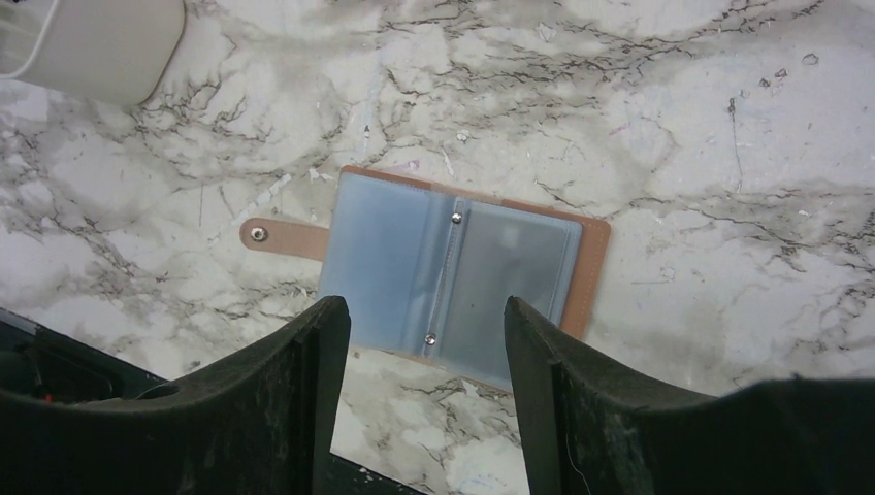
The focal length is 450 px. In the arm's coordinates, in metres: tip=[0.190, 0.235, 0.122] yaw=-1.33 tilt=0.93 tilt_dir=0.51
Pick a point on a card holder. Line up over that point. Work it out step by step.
Card holder: at (432, 253)
Where the gripper would land: (493, 285)
Offset right in the picture ~ -0.034 m
Offset up in the picture ~ 0.018 m
Picture right, in the arm's axes = (cos(yaw), sin(yaw)) = (cos(-1.33), sin(-1.33)) = (0.238, -0.971)
Picture up, in the arm's axes = (-sin(yaw), cos(yaw)) = (0.971, 0.238)
Move = offset right * picture right + offset up * picture up = -0.034 * (0.238, -0.971) + 0.018 * (0.971, 0.238) = (0.009, 0.037) m
Target = tip + move = (0.190, 0.235) + (0.009, 0.037) = (0.199, 0.272) m
Distance to move = sqrt(0.009**2 + 0.037**2) = 0.038 m
Lined up before the move (within 0.02 m)? 0.038 >= 0.02, so no
